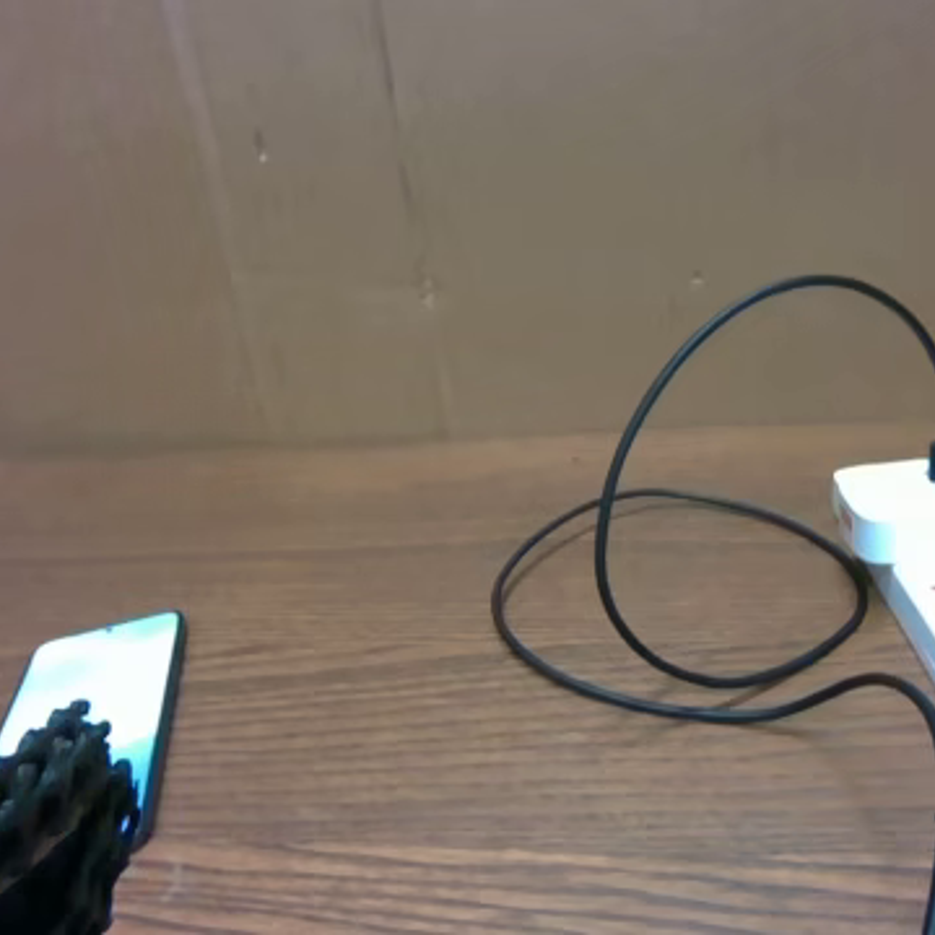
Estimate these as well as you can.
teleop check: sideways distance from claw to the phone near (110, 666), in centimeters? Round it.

Roughly 22 cm to the left.

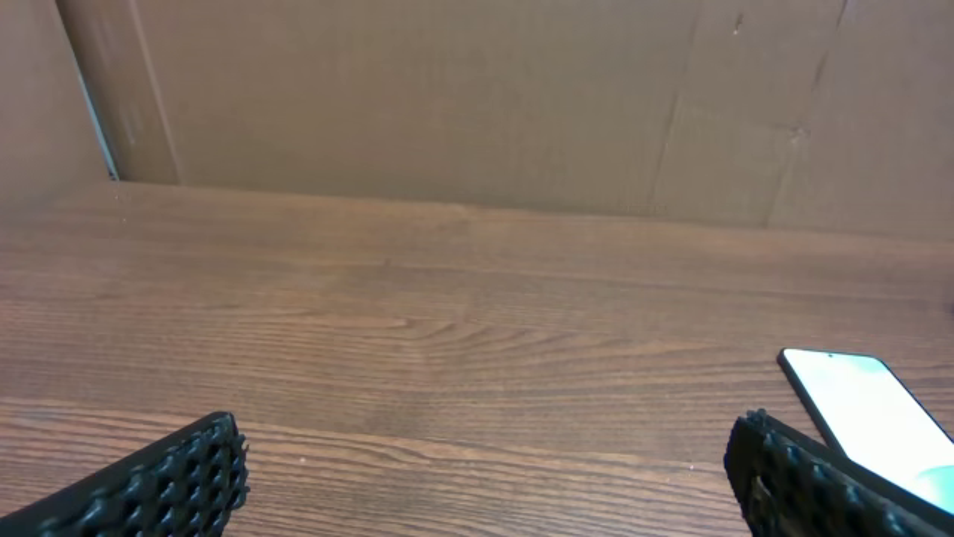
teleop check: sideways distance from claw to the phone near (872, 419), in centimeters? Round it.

Roughly 26 cm to the right.

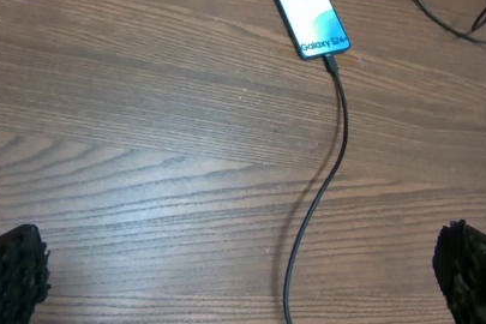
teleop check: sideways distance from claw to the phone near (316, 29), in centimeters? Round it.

Roughly 10 cm to the right.

